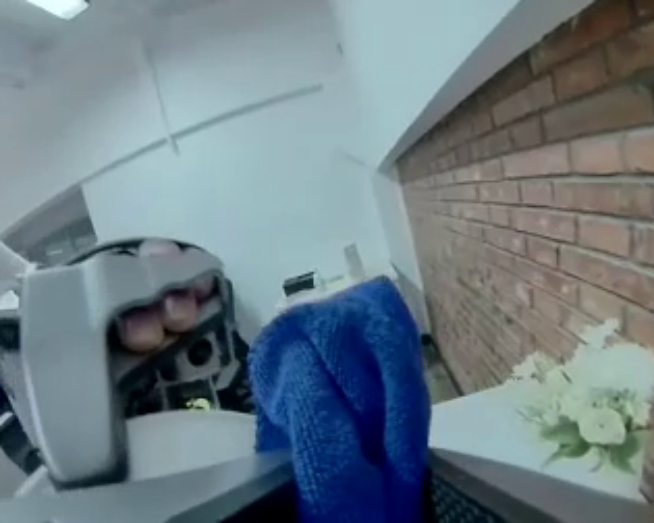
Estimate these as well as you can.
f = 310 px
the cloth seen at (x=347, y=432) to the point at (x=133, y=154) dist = 2.88m.
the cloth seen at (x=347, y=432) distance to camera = 0.08m.
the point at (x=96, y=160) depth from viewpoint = 2.37m.
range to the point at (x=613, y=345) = 0.23m.
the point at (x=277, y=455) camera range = 0.09m.
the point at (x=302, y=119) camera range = 2.21m.
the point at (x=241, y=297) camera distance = 2.48m.
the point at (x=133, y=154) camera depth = 2.34m.
